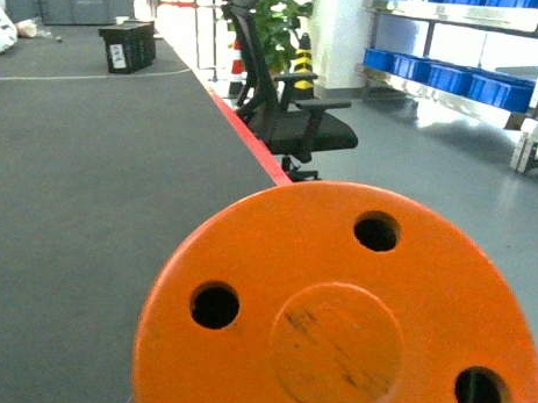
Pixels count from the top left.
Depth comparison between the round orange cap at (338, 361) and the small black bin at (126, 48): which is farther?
small black bin
